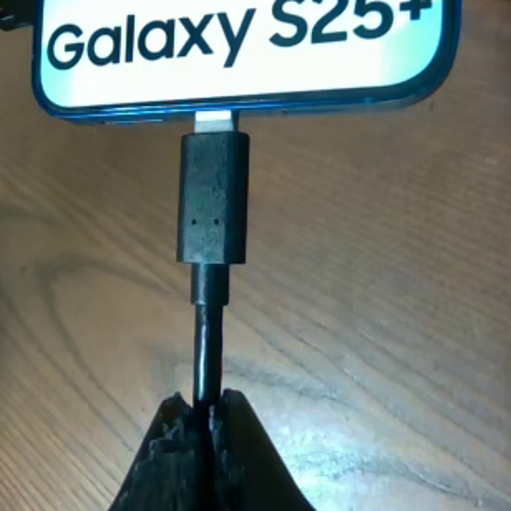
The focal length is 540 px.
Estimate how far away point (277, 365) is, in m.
0.268
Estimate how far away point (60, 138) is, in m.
0.374
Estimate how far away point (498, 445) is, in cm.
21.6
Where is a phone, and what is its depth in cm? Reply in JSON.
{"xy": [184, 30], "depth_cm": 9.2}
